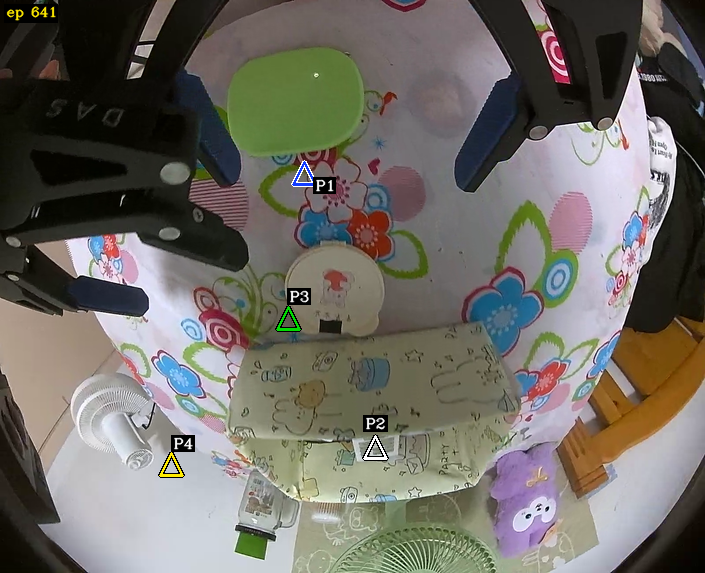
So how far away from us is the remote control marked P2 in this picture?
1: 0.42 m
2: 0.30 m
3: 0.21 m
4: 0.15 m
3
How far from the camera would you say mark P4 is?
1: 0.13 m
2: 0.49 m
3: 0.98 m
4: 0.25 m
2
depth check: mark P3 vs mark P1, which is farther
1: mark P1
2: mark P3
2
